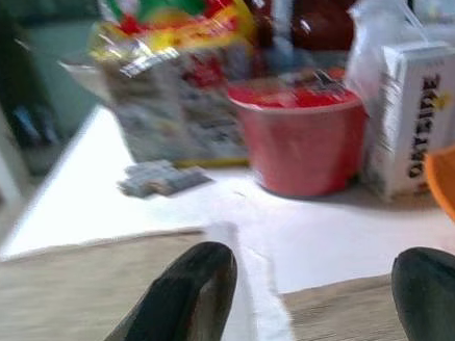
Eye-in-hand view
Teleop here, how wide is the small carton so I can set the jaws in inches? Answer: approx. 2.0 inches
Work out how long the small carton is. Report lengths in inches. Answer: approx. 4.4 inches
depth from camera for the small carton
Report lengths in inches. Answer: approx. 11.3 inches
